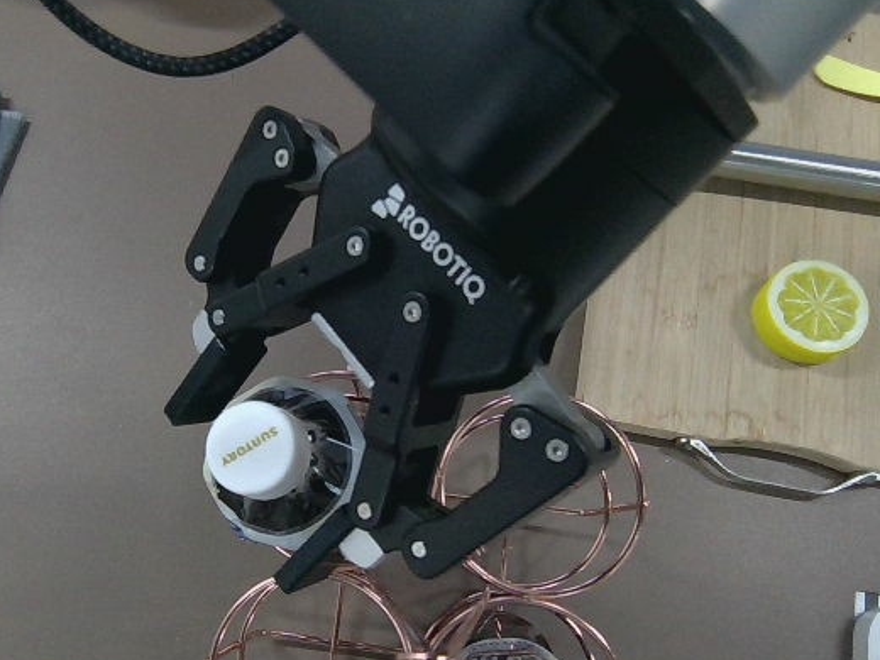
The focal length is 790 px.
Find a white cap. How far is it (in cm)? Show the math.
Position in the image: (258, 444)
Endpoints: (212, 428), (303, 473)
Apparent size = sqrt((303 - 212)**2 + (473 - 428)**2) = 102 px
Actual size ~ 3.4 cm
Distance from the camera = focal length * actual size / apparent size = 790 * 3.4 / 102 = 26.3 cm
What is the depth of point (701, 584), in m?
0.45
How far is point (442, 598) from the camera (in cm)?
45.5
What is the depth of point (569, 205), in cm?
18.5
